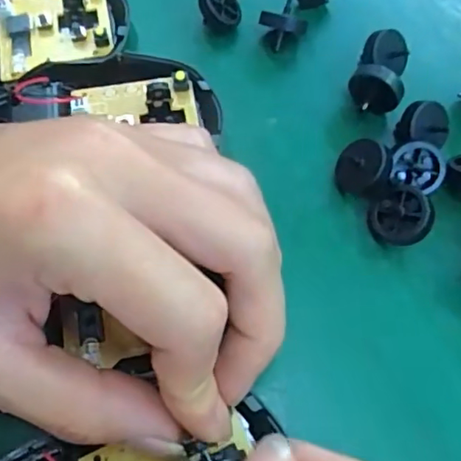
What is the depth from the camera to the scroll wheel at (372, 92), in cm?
20.7
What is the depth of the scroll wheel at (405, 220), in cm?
18.8
